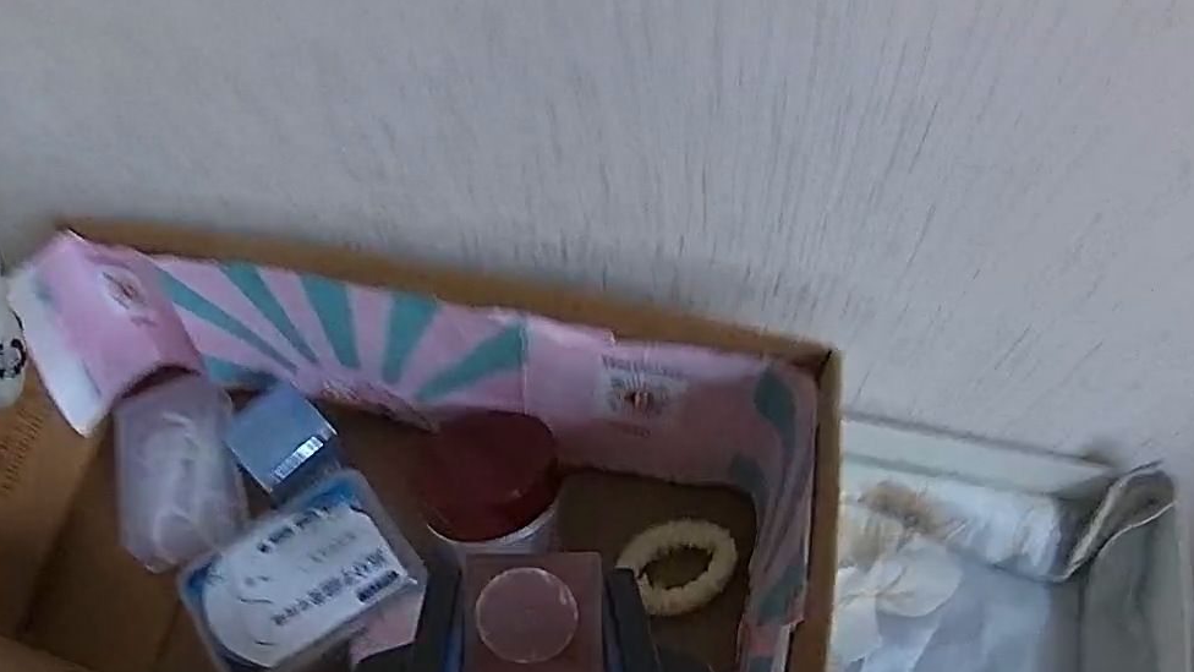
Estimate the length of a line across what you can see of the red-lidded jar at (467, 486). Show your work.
True size ≈ 5.1 cm
Opposite edges: (413, 492), (558, 477)
Apparent size = sqrt((558 - 413)^2 + (492 - 477)^2) = 146 px
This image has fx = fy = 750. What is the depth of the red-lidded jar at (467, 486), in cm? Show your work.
Distance = focal length * true size / apparent size = 750 * 5.1 / 146 = 26.2 cm
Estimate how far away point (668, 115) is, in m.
0.19
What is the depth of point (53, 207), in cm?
27.7
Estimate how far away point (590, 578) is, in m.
0.11
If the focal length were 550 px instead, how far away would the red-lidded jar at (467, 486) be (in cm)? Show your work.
Distance = focal length * true size / apparent size = 550 * 5.1 / 146 = 19.2 cm
